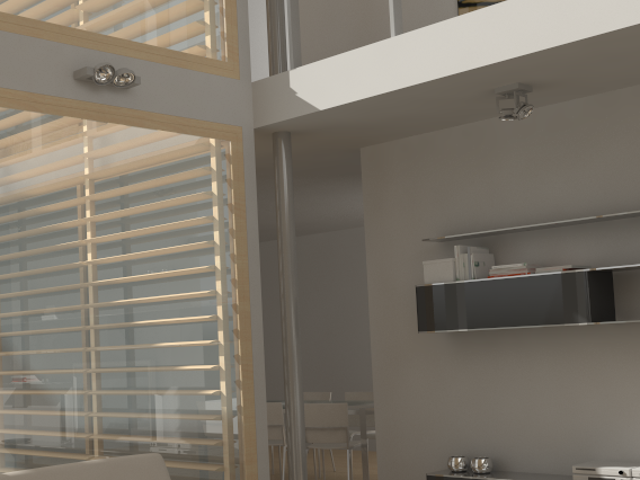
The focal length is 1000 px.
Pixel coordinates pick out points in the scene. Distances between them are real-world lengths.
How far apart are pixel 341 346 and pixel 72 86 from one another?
24.3ft

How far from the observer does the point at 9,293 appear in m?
4.98

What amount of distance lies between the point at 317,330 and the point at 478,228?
20.7ft

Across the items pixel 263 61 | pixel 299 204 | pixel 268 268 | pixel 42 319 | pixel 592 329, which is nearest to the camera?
pixel 42 319

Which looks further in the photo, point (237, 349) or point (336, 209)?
point (336, 209)

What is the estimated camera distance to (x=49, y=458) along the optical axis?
504 cm

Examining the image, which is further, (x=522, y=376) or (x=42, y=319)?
(x=522, y=376)

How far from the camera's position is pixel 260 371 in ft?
20.3

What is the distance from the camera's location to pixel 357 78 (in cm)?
581

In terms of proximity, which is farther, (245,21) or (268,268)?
(268,268)

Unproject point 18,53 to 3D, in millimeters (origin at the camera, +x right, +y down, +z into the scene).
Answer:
(-1571, -972, 5176)

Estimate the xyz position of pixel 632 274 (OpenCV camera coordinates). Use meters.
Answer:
(1.78, 0.20, 5.79)

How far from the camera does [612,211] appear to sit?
5896mm

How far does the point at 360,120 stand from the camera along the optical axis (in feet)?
20.7

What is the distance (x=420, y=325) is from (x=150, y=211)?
191 centimetres

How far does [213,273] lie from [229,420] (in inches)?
35.2

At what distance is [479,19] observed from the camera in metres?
5.26

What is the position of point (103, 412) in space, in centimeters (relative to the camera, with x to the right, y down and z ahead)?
(-117, 93, 531)

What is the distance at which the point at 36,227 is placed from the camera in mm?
5144

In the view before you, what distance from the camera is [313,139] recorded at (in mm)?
6818

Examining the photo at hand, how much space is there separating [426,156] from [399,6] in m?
1.34

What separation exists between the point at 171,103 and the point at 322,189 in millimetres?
3320

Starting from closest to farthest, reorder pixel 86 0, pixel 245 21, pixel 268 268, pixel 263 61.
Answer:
pixel 86 0 < pixel 245 21 < pixel 263 61 < pixel 268 268
